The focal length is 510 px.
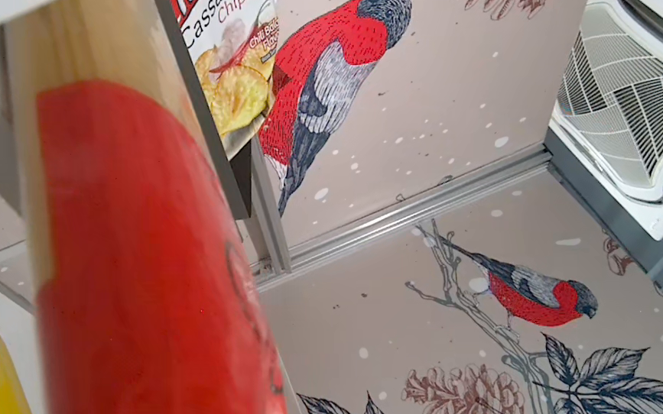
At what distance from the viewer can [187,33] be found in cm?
38.2

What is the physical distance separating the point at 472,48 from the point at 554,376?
0.479 meters

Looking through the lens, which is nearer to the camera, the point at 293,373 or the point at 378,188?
the point at 293,373

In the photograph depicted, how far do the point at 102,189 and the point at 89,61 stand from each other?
22 mm

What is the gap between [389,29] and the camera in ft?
2.304

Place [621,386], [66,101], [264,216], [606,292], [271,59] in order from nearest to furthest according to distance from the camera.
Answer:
[66,101]
[271,59]
[264,216]
[621,386]
[606,292]

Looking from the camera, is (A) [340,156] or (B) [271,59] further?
(A) [340,156]

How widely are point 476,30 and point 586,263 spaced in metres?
0.428

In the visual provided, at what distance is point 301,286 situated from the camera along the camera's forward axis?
38.98 inches

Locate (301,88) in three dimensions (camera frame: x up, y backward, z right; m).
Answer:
(0.152, -0.705, -0.046)

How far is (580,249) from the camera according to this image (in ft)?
3.259

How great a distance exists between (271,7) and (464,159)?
63.2 cm

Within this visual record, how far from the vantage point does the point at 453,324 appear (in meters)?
0.941

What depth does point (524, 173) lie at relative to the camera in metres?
1.072

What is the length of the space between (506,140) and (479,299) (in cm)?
27.8

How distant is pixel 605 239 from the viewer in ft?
3.273

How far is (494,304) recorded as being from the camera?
37.52 inches

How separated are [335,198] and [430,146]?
0.179m

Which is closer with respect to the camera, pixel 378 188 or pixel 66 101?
pixel 66 101

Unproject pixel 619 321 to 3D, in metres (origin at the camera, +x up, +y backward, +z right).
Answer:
(-0.163, -0.928, 0.420)

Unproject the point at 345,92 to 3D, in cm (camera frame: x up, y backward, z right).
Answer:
(15.4, -75.2, 1.2)

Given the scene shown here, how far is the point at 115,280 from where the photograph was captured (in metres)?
0.066

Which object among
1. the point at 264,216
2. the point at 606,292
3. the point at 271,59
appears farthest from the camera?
the point at 606,292
